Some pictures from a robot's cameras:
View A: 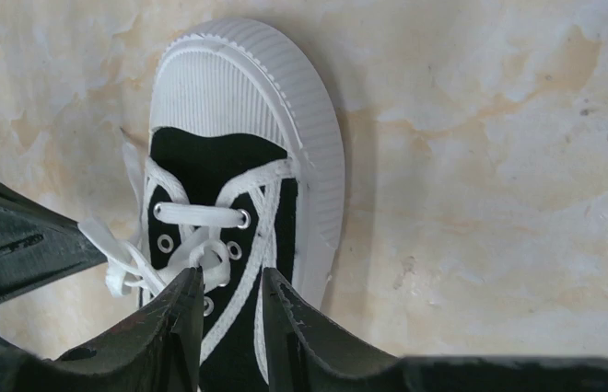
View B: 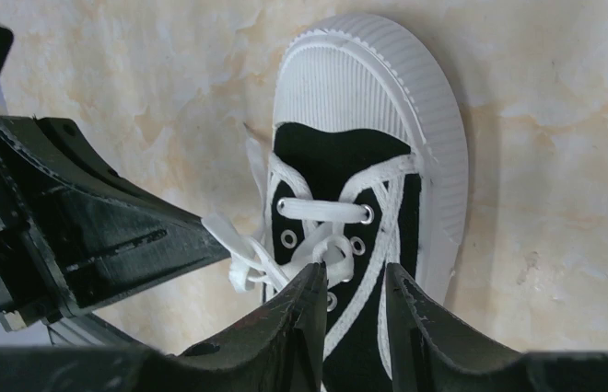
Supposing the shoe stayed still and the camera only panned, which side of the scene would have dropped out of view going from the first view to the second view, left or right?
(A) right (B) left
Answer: (A) right
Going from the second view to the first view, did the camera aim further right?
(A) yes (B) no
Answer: (A) yes
